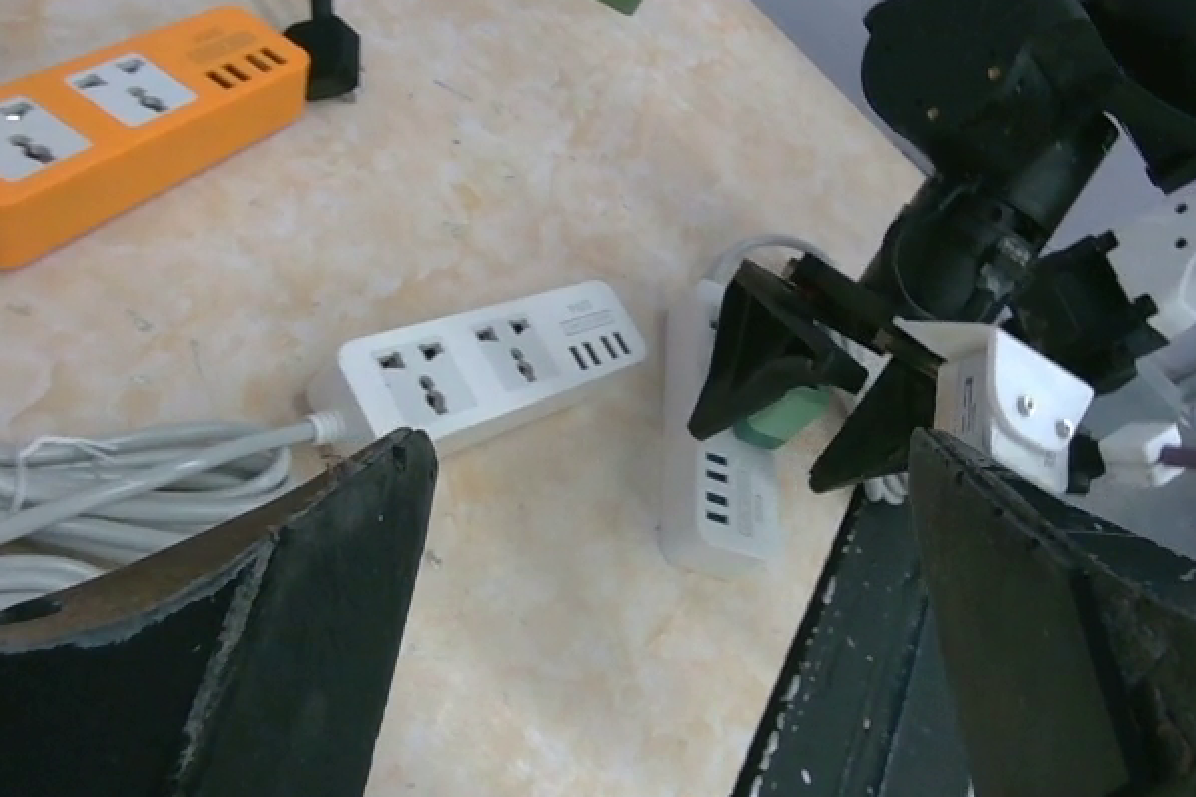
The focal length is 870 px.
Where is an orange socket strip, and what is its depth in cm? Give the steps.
Position in the image: (71, 143)
Edge pixels: (78, 59), (131, 208)
Apparent size = √((131 − 78)² + (208 − 59)²) = 158 px
Actual size ≈ 6.0 cm
Depth = focal length × actual size / apparent size = 870 × 6.0 / 158 = 33.0 cm
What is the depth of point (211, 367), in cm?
33.7
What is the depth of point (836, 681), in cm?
43.4
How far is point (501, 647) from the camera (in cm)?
34.7
